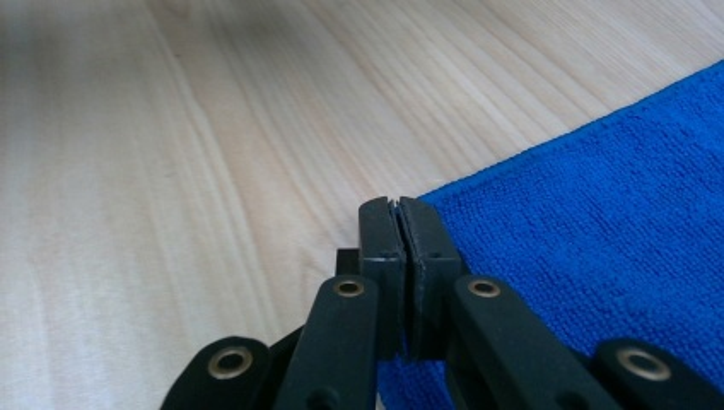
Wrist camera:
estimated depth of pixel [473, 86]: 154 mm
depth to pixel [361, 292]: 69 mm
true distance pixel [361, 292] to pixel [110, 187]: 112 mm
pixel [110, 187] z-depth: 132 mm
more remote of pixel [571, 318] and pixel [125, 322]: pixel [125, 322]
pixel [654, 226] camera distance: 99 mm
